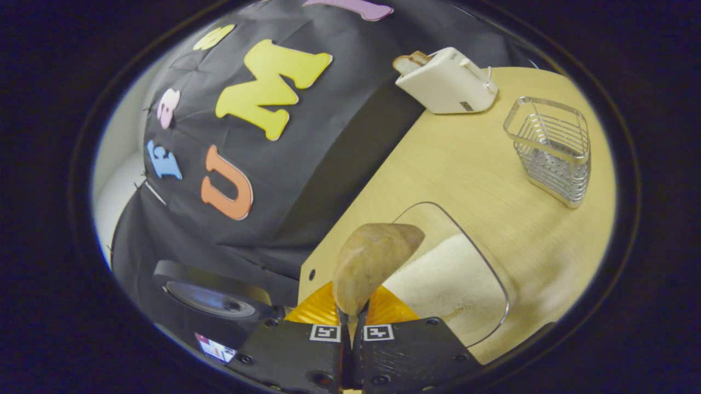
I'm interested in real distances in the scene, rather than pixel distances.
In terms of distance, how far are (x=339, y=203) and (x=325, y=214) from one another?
0.08m

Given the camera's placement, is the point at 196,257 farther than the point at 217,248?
No

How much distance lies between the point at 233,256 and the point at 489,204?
103.6 centimetres

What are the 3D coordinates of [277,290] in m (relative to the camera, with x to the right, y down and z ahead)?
(-0.384, 0.480, 0.858)

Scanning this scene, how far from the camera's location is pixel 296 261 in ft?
2.87

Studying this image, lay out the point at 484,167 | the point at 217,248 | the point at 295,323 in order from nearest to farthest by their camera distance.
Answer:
the point at 295,323
the point at 484,167
the point at 217,248

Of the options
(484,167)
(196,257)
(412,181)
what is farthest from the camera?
(196,257)

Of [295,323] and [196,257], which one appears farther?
[196,257]

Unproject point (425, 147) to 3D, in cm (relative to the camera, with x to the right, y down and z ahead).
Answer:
(20.4, -19.6, 41.5)

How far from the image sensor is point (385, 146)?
539mm

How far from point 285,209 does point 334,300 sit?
0.62m

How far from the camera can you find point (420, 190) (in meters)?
0.36

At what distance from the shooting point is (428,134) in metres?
0.42

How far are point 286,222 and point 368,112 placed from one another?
56.1 centimetres

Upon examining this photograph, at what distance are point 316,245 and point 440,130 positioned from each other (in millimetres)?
727

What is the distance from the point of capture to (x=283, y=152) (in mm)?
529

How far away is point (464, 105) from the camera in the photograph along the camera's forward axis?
0.26 metres

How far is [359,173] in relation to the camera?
23.63 inches

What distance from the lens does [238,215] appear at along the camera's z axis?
687mm

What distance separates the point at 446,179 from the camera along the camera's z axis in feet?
1.03

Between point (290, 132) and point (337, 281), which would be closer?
point (337, 281)

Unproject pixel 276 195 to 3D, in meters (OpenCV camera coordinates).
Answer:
(-0.260, -0.075, 0.630)

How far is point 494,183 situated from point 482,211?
0.06 metres
